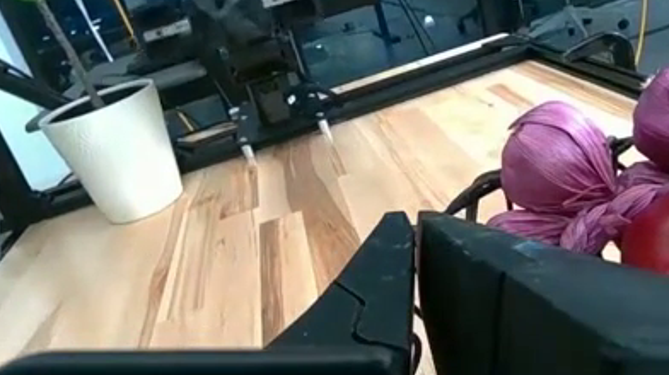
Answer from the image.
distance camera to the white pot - 59.2 centimetres.
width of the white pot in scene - 10.8 centimetres.
